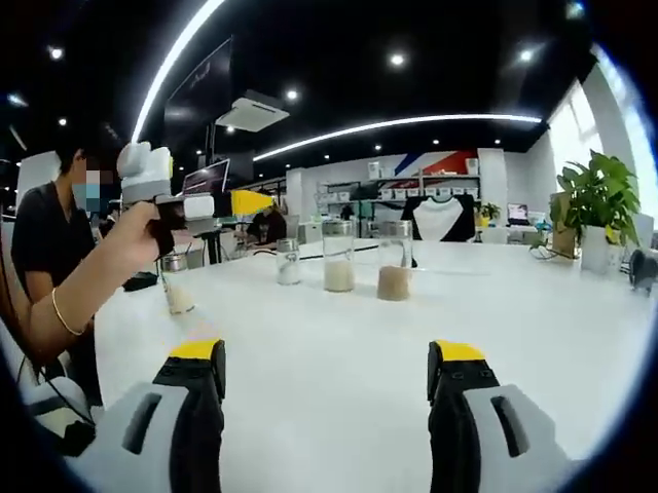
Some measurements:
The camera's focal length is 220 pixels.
Between the spot at x=195, y=305 and the spot at x=465, y=149, the nearer to the camera turns out to be the spot at x=195, y=305.
Between the spot at x=287, y=102 and the spot at x=286, y=389, the nearer to the camera turns out to be the spot at x=286, y=389.
Between the spot at x=300, y=179 and the spot at x=366, y=388, the nearer to the camera turns out to be the spot at x=366, y=388.
The distance between the lens and the spot at x=275, y=343 is 8.5 inches.
The spot at x=287, y=102 and the spot at x=300, y=179 sit about 113.8 inches from each other.
